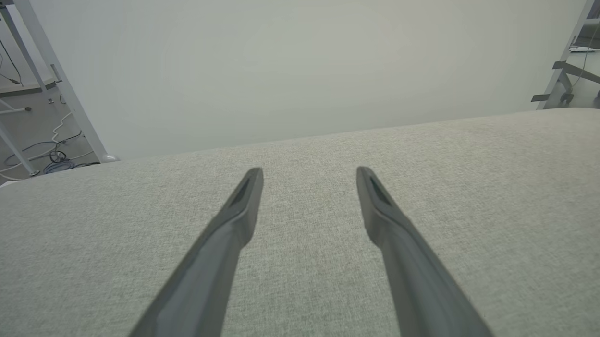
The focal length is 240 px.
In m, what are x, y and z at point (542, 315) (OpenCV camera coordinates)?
(0.137, 0.083, 0.125)

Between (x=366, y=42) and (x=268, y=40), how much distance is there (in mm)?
204

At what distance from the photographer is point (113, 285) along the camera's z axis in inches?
6.06

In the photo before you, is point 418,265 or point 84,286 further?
point 84,286

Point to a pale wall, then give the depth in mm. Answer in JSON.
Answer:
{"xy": [300, 66], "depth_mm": 487}

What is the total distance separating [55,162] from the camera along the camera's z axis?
3.324ft

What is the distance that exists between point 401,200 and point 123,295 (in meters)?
0.22

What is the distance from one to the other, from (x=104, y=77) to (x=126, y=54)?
0.238 feet

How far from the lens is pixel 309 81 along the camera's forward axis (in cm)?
50.8

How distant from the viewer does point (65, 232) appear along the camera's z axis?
0.20 metres

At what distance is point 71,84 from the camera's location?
0.45 meters

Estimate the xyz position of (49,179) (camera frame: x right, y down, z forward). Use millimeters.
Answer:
(-322, 15, 285)

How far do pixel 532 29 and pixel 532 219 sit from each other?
62.8 cm

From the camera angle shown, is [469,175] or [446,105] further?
[446,105]

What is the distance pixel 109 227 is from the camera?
0.20 metres

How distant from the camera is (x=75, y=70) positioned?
436 mm

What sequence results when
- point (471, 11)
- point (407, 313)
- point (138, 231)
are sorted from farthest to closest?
point (471, 11)
point (138, 231)
point (407, 313)

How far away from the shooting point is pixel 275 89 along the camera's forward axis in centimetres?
50.8
